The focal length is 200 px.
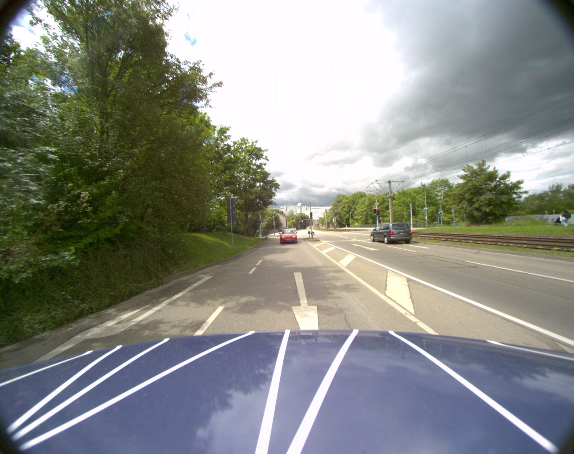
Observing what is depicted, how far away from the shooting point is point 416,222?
45538mm

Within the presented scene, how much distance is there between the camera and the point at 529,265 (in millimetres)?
7187

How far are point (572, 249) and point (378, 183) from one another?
19413mm

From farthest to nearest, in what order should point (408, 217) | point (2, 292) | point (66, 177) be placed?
point (408, 217) → point (66, 177) → point (2, 292)

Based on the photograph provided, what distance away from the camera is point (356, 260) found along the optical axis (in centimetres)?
936

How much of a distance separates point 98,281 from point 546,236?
81.4 feet

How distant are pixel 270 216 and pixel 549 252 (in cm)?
6505

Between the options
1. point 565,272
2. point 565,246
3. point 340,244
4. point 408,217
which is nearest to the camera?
point 565,272

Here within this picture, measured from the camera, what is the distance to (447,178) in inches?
1896

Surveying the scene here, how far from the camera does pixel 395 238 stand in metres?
14.5

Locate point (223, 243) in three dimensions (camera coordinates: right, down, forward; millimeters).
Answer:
(-5338, 1152, 16540)

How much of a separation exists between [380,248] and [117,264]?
13.7 m

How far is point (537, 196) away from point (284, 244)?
65211 mm

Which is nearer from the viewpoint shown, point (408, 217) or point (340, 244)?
point (340, 244)

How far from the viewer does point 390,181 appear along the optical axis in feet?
90.4

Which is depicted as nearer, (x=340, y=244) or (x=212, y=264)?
(x=212, y=264)

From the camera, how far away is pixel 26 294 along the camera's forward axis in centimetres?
357

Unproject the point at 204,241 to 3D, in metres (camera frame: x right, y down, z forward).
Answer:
(-6.33, 0.90, 15.37)

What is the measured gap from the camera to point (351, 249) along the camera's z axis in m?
13.4

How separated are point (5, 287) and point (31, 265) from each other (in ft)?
1.81

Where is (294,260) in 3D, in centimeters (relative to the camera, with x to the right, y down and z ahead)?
(33, 156, 1014)

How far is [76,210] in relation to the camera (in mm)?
5080

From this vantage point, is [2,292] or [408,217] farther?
[408,217]
